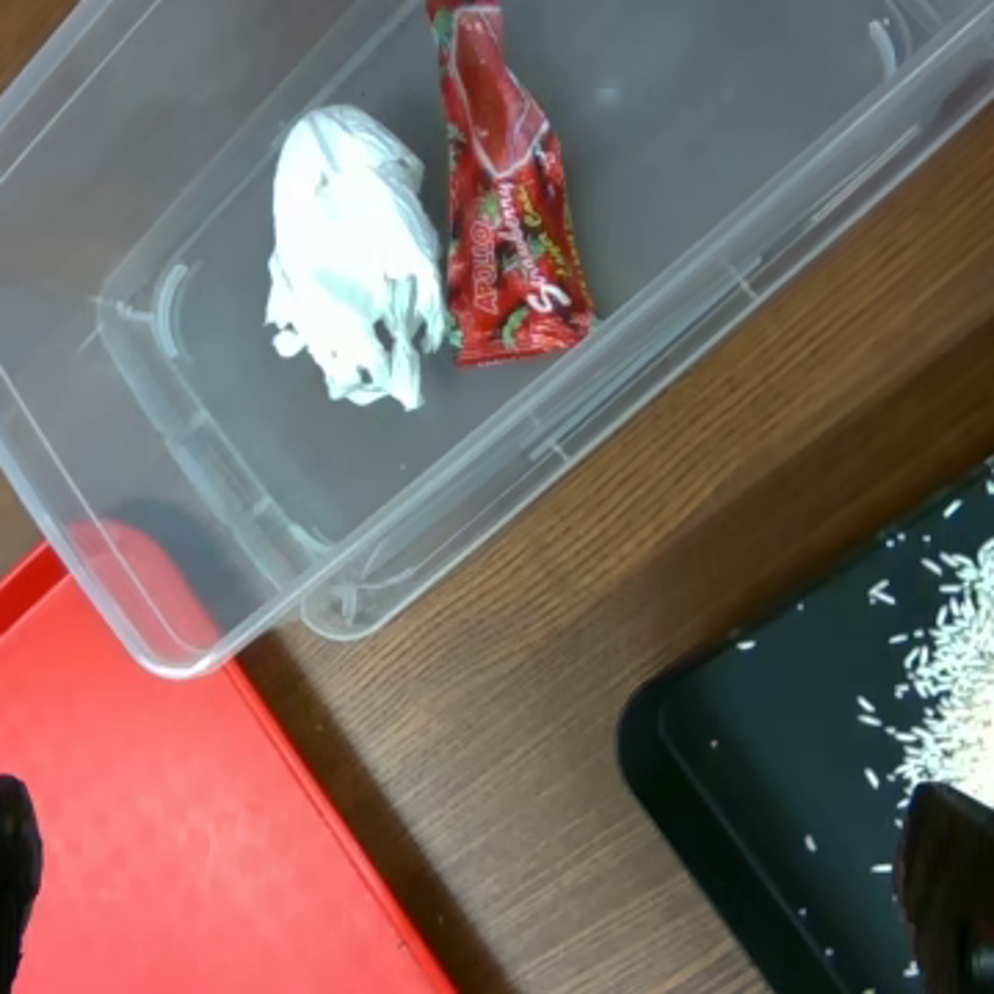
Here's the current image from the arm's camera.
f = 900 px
For the fingertips to be even with the black tray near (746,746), the arm must advance 171 mm.
Aligning the claw with the white tissue in the gripper's frame takes 42 mm left and 15 mm up.
The red wrapper is positioned to the gripper's right.
